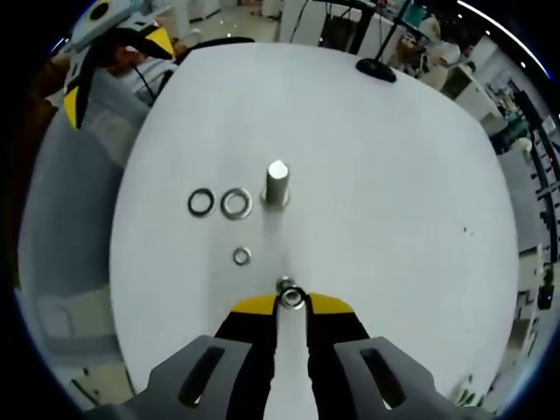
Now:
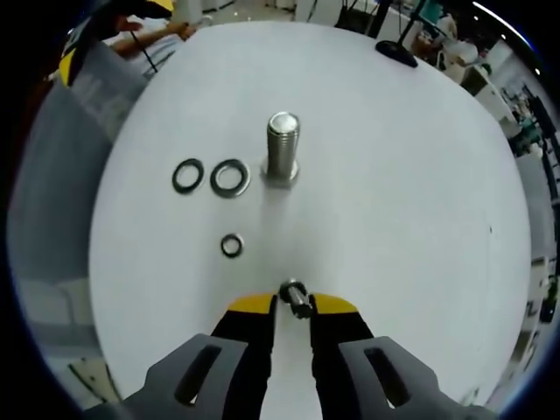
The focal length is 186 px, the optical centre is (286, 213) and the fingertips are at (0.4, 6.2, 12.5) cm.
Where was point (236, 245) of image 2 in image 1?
[245, 256]
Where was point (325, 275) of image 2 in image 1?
[317, 277]
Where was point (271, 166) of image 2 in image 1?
[269, 196]
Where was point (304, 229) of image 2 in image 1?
[297, 242]
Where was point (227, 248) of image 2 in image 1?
[239, 258]
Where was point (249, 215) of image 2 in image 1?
[253, 233]
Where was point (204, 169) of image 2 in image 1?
[214, 197]
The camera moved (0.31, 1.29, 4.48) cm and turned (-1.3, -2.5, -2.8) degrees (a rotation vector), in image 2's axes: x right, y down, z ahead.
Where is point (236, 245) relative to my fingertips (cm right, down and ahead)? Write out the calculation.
Same point in image 1: (245, 256)
Lens distortion: small
Without the rotation = (245, 256) rotated by (1.3, 2.5, 2.8) degrees = (252, 249)
Shift in x = 252 - 236 = 16 px
Pixels from centre = 252 - 286 = -34 px
Depth = (focal length * move right - pixels from centre * move ahead) / shift = (186 * 0.31 - (-34) * 4.48) / 16 = (57.66 - (-152.32)) / 16 = 209.98 / 16 = 13.1 cm
Right of the camera: about -3.7 cm
Down from the camera: about 2.3 cm
From the fingertips = (right, down, depth) - fingertips = (-3.7, 2.3, 13.1) - (0.4, 6.2, 12.5) = (-4.1, -3.9, 0.6) cm
Would the fingertips close on that exact spot? no
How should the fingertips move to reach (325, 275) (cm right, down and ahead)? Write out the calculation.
Same point in image 1: (317, 277)
Lens distortion: small
Without the rotation = (317, 277) rotated by (1.3, 2.5, 2.8) degrees = (322, 274)
Shift in x = 322 - 325 = -3 px, too small to triangulate
Depth by eye: about 14.0 cm
Right of the camera: about 3.1 cm
Down from the camera: about 4.9 cm
From the fingertips = (right, down, depth) - fingertips = (3.1, 4.9, 14.0) - (0.4, 6.2, 12.5) = (2.7, -1.3, 1.5) cm
Would the fingertips close on that exact spot? maybe
